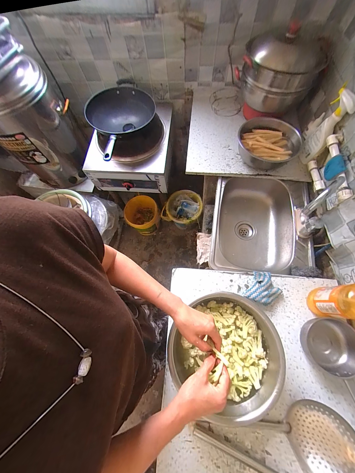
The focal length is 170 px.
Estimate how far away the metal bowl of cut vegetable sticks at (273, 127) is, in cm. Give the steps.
Endpoints: (238, 143), (302, 143)
Actual size ≈ 30.2 cm
Size in the image = 302 − 238 = 64 px
Depth = focal length × actual size ÷ size in the image = 170 × 30.2 ÷ 64 = 80.2 cm
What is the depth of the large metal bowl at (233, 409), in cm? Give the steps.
Endpoints: (226, 292), (226, 426)
Actual size ≈ 41.2 cm
Size in the image = 426 − 292 = 134 px
Depth = focal length × actual size ÷ size in the image = 170 × 41.2 ÷ 134 = 52.3 cm
